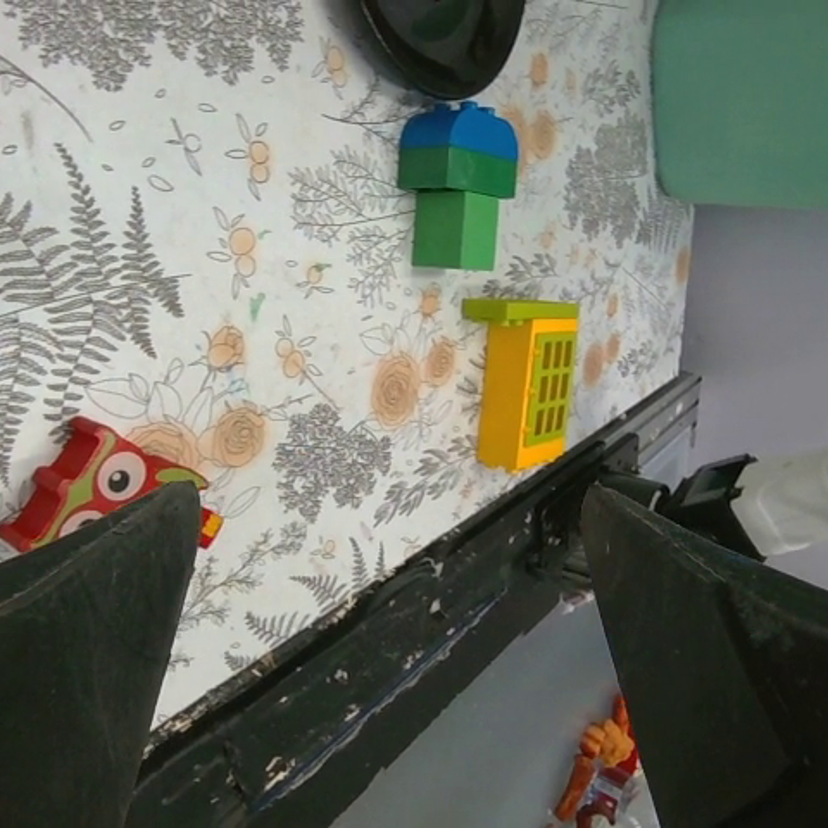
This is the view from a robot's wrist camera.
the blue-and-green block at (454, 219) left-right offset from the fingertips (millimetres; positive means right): 29
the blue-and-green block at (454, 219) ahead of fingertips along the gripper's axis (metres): 0.214
